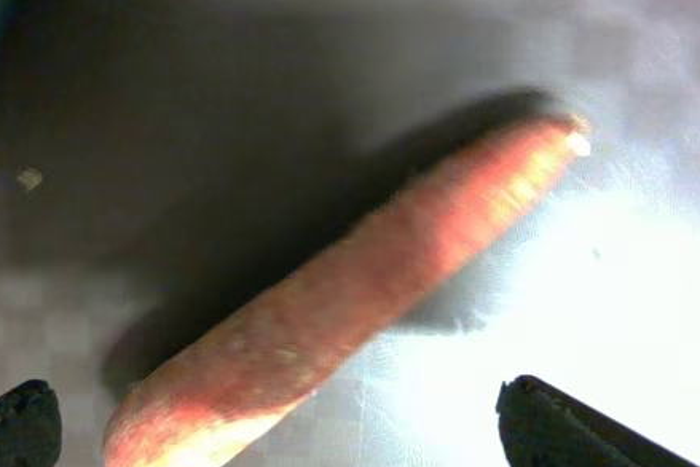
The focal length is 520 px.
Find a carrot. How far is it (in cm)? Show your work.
Position in the image: (230, 386)
Endpoints: (313, 258), (372, 334)
Apparent span = sqrt((372 - 313)^2 + (334 - 258)^2) = 96 px
True span ≈ 2.1 cm
Depth = focal length * true span / apparent span = 520 * 2.1 / 96 = 11.4 cm
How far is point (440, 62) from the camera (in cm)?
11.4
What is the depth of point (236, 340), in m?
0.11
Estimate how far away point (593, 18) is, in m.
0.11
